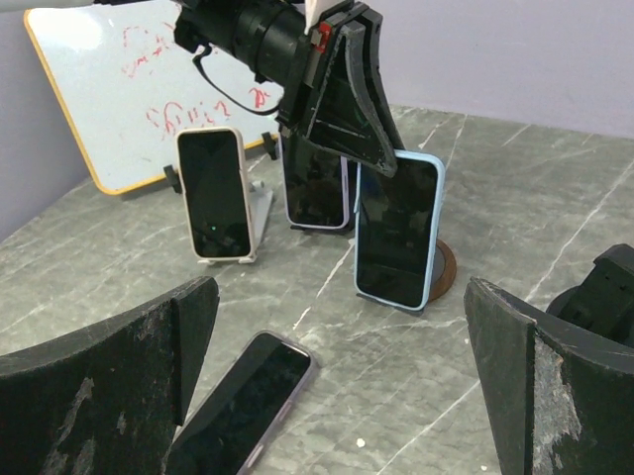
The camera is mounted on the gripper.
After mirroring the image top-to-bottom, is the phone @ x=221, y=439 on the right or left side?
Left.
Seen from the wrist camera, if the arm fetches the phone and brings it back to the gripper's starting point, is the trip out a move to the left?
Yes.
